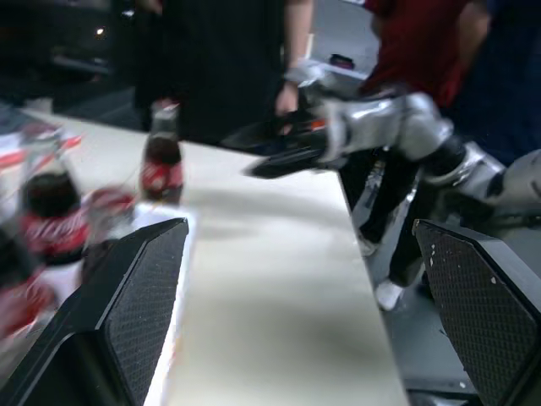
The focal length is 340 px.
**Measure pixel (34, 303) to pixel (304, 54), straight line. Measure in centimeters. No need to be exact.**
90

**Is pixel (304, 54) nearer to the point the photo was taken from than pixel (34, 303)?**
Nope

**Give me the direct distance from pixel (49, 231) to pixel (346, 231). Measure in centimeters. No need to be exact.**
43

